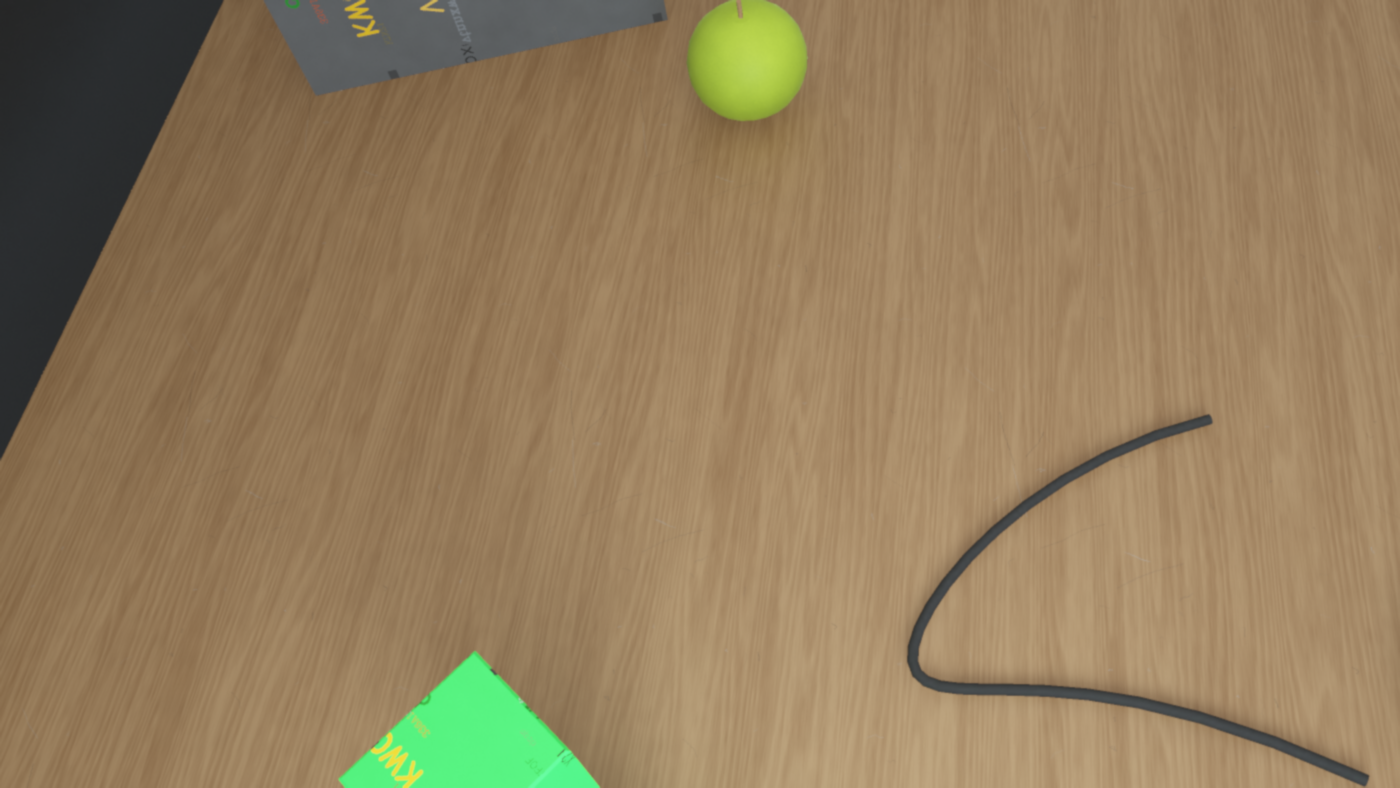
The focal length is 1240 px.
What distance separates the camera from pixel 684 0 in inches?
28.96

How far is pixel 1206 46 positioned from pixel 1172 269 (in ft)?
0.49

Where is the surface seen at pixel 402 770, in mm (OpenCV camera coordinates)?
(-76, 96, 317)

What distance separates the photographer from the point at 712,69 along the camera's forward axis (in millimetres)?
637

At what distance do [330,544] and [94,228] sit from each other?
14.59 inches

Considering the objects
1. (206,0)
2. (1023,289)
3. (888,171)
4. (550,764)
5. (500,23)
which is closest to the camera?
(550,764)

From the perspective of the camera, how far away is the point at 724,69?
0.63 m

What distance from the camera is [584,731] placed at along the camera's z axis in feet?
1.68

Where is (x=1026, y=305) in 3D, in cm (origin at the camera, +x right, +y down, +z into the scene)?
(15.5, -4.2, 59.0)

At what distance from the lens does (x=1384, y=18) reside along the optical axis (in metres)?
0.65

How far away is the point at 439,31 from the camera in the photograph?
710 millimetres

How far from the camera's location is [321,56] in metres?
0.71

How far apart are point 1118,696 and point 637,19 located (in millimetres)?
459

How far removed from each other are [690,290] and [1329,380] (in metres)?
0.30

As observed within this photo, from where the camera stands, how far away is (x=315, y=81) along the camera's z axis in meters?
0.73

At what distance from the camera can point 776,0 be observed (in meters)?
0.72

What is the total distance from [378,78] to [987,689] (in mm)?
491

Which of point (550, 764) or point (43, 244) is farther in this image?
point (43, 244)

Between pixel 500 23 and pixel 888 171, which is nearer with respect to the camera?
pixel 888 171

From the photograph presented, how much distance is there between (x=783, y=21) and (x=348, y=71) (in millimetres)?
262

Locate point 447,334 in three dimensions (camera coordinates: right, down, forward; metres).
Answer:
(-0.128, -0.030, 0.629)

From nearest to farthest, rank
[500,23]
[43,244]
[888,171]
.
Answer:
[888,171] < [500,23] < [43,244]
